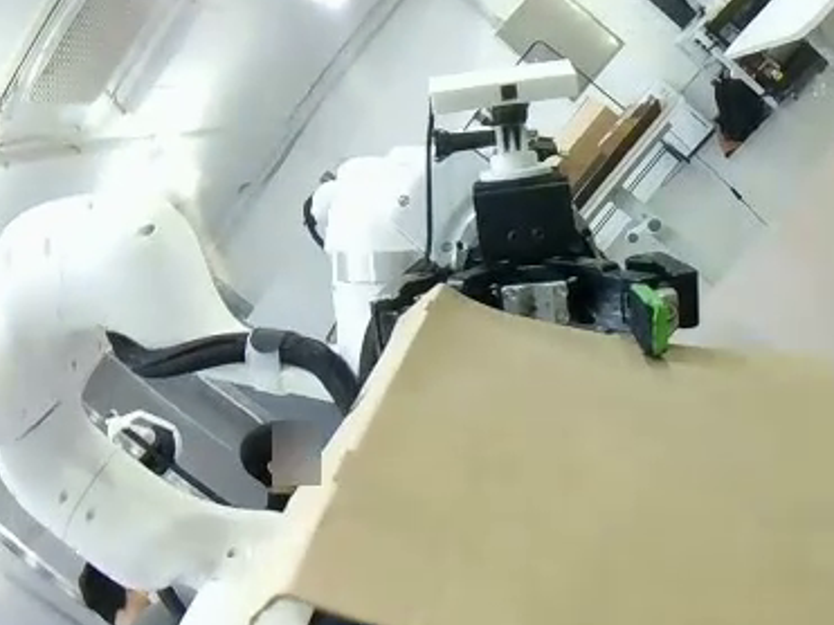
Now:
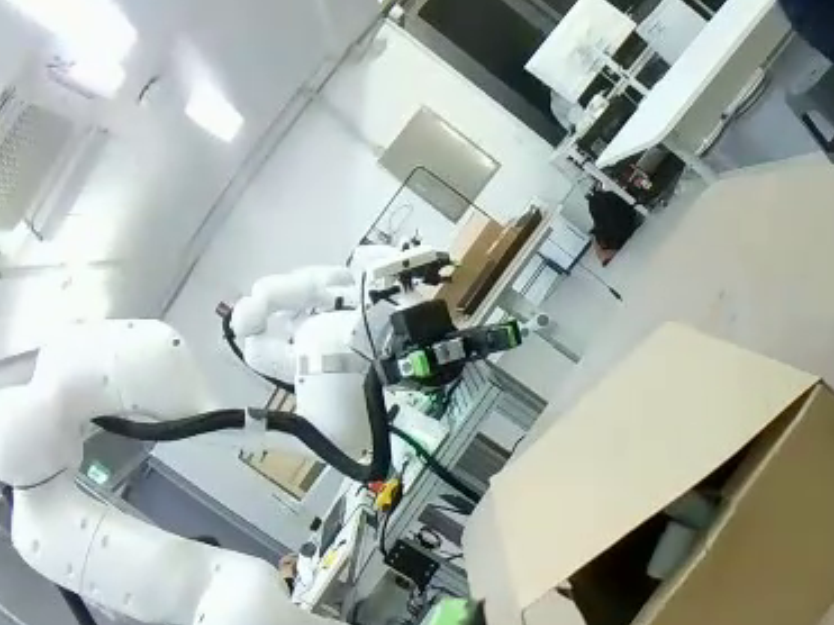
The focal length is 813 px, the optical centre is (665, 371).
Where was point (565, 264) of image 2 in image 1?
[685, 151]
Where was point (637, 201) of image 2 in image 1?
[766, 91]
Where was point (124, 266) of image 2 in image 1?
[221, 135]
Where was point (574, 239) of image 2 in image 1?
[696, 126]
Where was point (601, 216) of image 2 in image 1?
[726, 105]
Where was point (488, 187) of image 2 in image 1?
[610, 66]
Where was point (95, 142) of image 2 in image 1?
[184, 13]
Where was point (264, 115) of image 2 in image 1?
out of view
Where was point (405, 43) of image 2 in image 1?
out of view
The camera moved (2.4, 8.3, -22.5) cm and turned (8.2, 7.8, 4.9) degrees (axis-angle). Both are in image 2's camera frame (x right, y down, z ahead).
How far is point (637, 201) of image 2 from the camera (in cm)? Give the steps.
Match in image 1: (766, 91)
Lens distortion: too large to triangulate
Depth ≈ 486.0 cm
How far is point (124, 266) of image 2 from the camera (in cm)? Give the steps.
Match in image 1: (221, 135)
Lens distortion: too large to triangulate
Depth ≈ 395.1 cm
